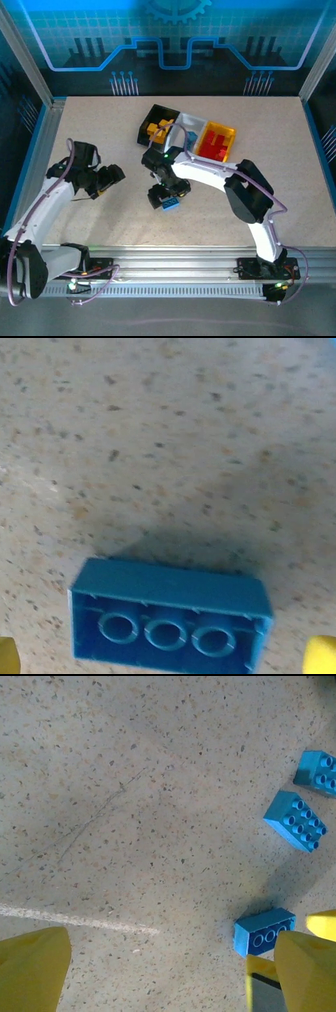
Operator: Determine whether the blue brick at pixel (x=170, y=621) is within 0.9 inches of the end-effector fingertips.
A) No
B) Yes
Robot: B
